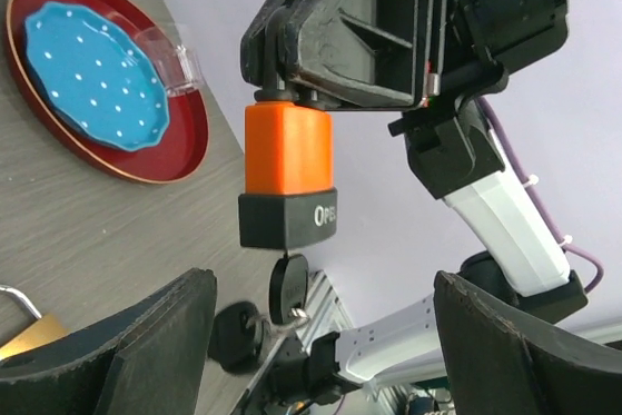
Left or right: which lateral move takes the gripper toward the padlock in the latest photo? left
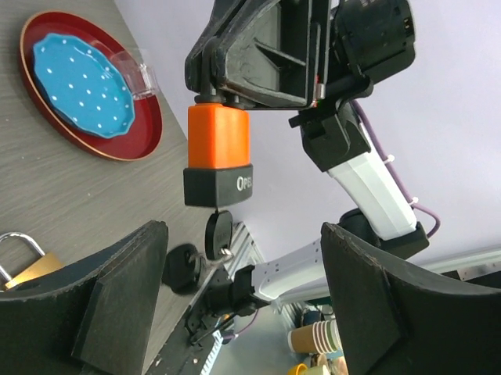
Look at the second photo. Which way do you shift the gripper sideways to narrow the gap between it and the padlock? left
